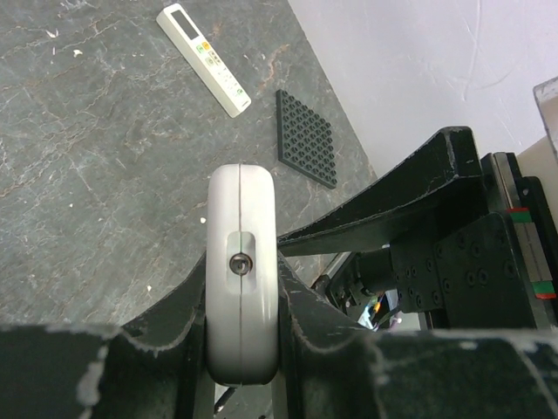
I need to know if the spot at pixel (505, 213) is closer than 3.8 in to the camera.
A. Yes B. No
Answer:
B
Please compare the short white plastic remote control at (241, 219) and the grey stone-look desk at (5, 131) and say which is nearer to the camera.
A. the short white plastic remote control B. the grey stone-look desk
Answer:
A
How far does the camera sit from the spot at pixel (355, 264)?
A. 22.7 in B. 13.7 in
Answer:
A
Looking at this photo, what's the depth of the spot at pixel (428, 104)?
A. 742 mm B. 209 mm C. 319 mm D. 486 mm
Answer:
A
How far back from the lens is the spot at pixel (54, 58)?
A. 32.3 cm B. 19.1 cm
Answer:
A
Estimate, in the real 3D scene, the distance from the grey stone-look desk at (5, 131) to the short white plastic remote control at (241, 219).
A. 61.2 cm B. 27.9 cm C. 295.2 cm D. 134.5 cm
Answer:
B
